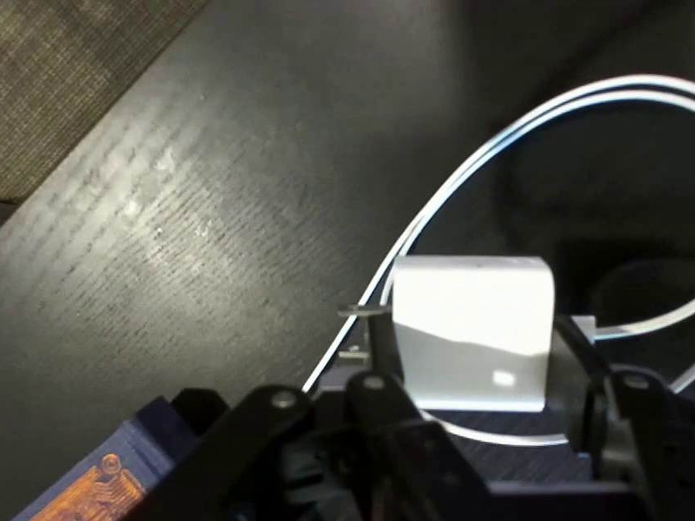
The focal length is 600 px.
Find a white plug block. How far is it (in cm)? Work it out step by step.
Position in the image: (471, 301)
Edge pixels: (470, 410), (474, 256)
Apparent span = sqrt((474 - 470)**2 + (410 - 256)**2) = 154 px
Physical span ~ 4.2 cm
Depth = focal length * physical span / apparent span = 600 * 4.2 / 154 = 16.4 cm
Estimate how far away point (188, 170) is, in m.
0.325
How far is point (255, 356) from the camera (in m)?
0.334
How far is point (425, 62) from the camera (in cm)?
30.4
